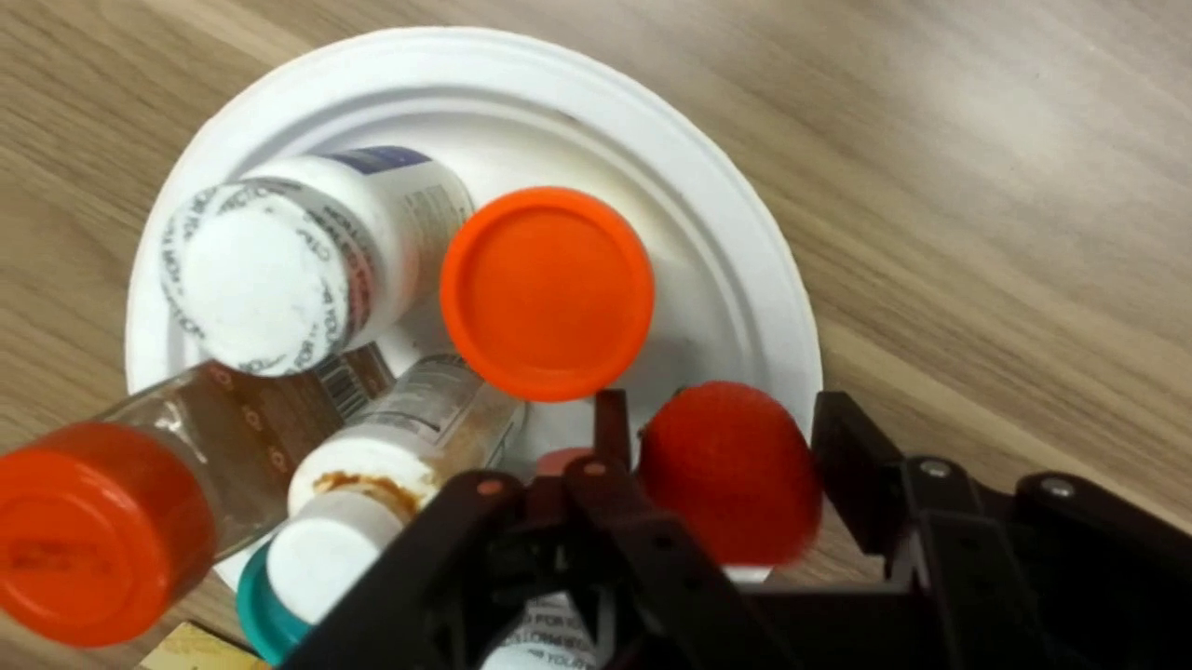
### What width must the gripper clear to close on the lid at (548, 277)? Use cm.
Maybe 4.9 centimetres.

